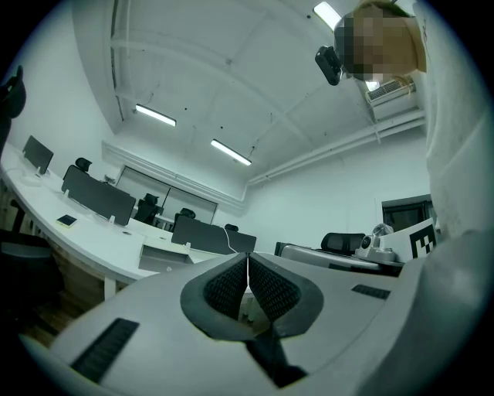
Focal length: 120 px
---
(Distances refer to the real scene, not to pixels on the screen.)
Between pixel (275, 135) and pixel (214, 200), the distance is 2.88 m.
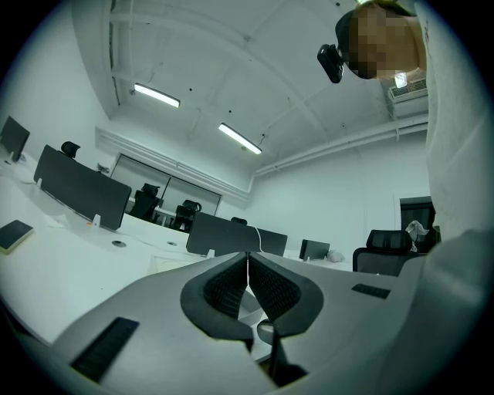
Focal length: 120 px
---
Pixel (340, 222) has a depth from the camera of 1.77 m.
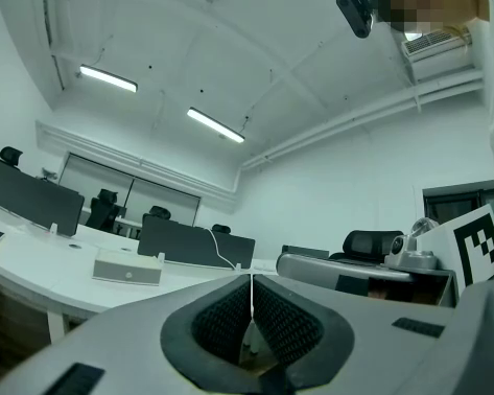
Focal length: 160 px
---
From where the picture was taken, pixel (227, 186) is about 4.38 m away.
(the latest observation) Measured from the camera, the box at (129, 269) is 0.44 m away.
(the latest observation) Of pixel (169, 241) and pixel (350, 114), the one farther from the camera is pixel (350, 114).
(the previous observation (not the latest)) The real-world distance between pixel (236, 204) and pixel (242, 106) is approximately 3.03 m.
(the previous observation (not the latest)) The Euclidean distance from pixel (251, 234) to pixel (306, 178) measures 2.54 m.
